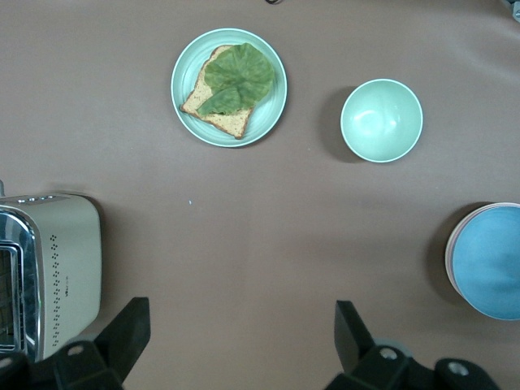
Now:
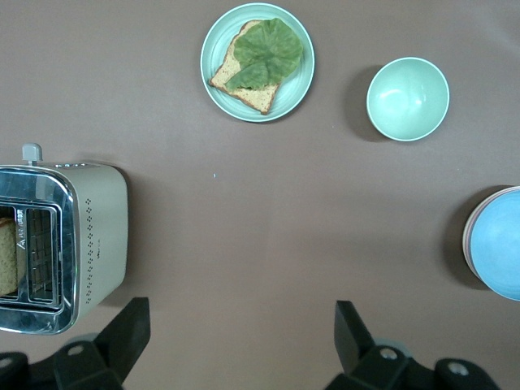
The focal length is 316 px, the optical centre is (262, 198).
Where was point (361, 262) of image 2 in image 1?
[344, 285]
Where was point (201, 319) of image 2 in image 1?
[181, 352]
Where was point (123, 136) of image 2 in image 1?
[95, 165]
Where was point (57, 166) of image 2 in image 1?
[20, 201]
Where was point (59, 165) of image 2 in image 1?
[23, 200]
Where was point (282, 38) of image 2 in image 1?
[253, 62]
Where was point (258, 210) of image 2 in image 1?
[236, 236]
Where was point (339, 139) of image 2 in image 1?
[315, 161]
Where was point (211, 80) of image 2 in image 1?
[183, 106]
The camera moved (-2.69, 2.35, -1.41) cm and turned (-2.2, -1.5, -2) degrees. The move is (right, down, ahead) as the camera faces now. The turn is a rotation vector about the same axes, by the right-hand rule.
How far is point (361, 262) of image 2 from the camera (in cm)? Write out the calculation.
Match in image 1: (344, 285)
Lens distortion: small
With the camera's turn undone = (344, 285) rotated by (2.2, 1.5, 2) degrees = (349, 276)
Shift in y = 276 - 262 = 14 px
Pixels from centre = 276 - 198 = 78 px
Depth = (focal length × move down - pixels from centre × move ahead) / shift = (316 × 2.35 - 78 × (-1.41)) / 14 = (742.6 - (-109.98)) / 14 = 852.58 / 14 = 60.9 cm
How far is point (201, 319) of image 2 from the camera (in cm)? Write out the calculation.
Match in image 1: (181, 352)
Lens distortion: small
With the camera's turn undone = (181, 352) rotated by (2.2, 1.5, 2) degrees = (186, 334)
Shift in x = 186 - 201 = -15 px
Pixels from centre = 186 - 262 = -76 px
Depth = (focal length × move right - pixels from centre × move ahead) / shift = (316 × (-2.69) - (-76) × (-1.41)) / (-15) = (-850.04 - 107.16) / (-15) = -957.2 / (-15) = 63.8 cm
